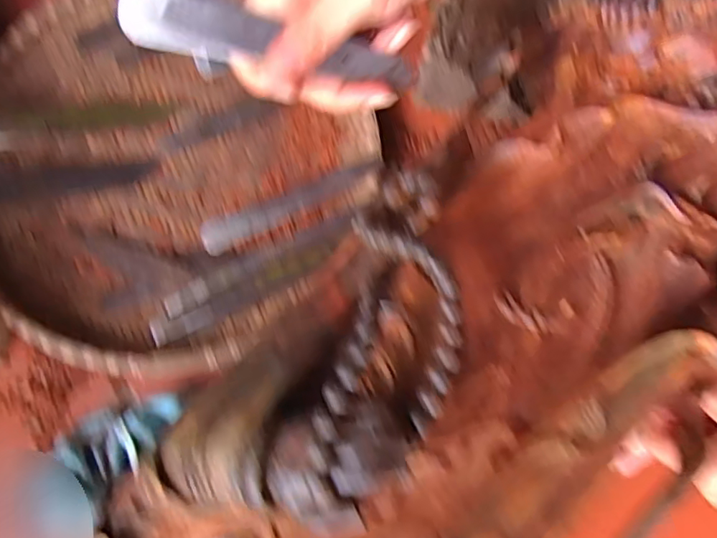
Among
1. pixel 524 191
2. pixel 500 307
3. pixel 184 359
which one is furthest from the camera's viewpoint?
pixel 184 359

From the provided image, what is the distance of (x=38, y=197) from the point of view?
0.439m

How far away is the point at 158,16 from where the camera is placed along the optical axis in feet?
0.756

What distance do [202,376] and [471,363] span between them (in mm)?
257

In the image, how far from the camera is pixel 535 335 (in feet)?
0.730

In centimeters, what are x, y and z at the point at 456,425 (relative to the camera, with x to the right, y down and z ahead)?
(3.8, 5.9, 20.5)

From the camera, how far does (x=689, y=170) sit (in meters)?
0.261

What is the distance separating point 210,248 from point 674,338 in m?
0.338

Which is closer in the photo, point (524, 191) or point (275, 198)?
point (524, 191)

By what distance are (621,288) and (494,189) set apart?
0.074 meters

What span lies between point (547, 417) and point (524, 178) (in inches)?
4.58

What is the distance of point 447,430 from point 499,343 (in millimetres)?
43

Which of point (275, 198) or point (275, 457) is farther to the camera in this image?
point (275, 198)

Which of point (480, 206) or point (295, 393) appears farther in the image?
point (480, 206)

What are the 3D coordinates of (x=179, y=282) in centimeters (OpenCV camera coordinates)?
(-14.2, 1.0, 42.8)

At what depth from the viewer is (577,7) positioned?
311mm

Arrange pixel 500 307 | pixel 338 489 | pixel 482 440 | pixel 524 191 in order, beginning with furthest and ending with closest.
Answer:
1. pixel 524 191
2. pixel 500 307
3. pixel 482 440
4. pixel 338 489

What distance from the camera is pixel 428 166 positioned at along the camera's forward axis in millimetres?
463

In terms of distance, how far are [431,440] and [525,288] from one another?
0.252 feet

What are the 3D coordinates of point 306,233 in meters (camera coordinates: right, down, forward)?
(-0.041, -0.029, 0.424)

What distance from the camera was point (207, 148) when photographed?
0.450 metres

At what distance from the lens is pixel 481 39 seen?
0.410 m

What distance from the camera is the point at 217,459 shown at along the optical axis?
0.645 feet
